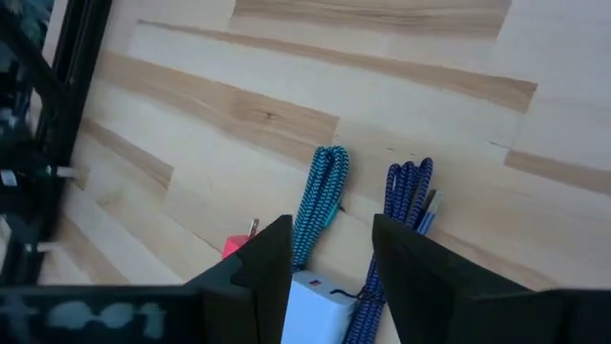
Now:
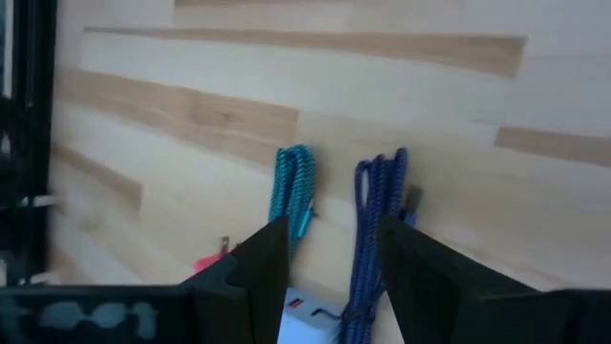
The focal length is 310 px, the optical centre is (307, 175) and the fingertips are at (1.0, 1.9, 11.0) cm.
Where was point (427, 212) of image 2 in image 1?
[443, 214]
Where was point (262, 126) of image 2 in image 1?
[301, 127]
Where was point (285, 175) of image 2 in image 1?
[322, 170]
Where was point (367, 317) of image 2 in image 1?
[380, 299]
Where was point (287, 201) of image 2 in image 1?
[321, 192]
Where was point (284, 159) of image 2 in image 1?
[324, 156]
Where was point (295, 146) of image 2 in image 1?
[333, 147]
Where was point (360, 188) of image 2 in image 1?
[390, 187]
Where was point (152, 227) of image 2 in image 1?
[178, 208]
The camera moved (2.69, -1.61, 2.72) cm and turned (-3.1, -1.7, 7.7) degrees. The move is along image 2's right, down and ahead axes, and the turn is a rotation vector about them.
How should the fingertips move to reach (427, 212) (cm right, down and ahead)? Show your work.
Same point in image 1: (443, 214)
Lens distortion: small
Without the rotation = (443, 214) rotated by (3.1, 1.7, -7.7) degrees = (456, 178)
Disparity in y = 178 - 212 = -34 px
Pixels from centre = 178 - 175 = 3 px
Depth = (focal length * move down - pixels from centre * move ahead) / disparity = (310 * (-1.61) - 3 * 2.72) / (-34) = (-499.1 - 8.16) / (-34) = -507.26 / (-34) = 14.9 cm
Right of the camera = (x - centre x) * depth / focal length = (427 - 307) * 14.9 / 310 = 5.8 cm
Down from the camera = (y - centre y) * depth / focal length = (212 - 175) * 14.9 / 310 = 1.8 cm
From the fingertips = (right, down, depth) - fingertips = (5.8, 1.8, 14.9) - (1.0, 1.9, 11.0) = (4.8, -0.1, 3.9) cm
Between the fingers? no
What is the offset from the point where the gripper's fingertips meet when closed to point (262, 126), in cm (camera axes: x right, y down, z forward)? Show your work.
Same point in image 1: (301, 127)
Lens distortion: small
Without the rotation = (301, 127) rotated by (3.1, 1.7, -7.7) degrees = (303, 110)
Disparity in x = 303 - 262 = 41 px
Pixels from centre = 303 - 307 = -4 px
Depth = (focal length * move right - pixels from centre * move ahead) / disparity = (310 * 2.69 - (-4) * 2.72) / 41 = (833.9 - (-10.88)) / 41 = 844.78 / 41 = 20.6 cm
Right of the camera = (x - centre x) * depth / focal length = (262 - 307) * 20.6 / 310 = -3.0 cm
Down from the camera = (y - centre y) * depth / focal length = (126 - 175) * 20.6 / 310 = -3.3 cm
From the fingertips = (right, down, depth) - fingertips = (-3.0, -3.3, 20.6) - (1.0, 1.9, 11.0) = (-4.0, -5.2, 9.6) cm
Between the fingers? no
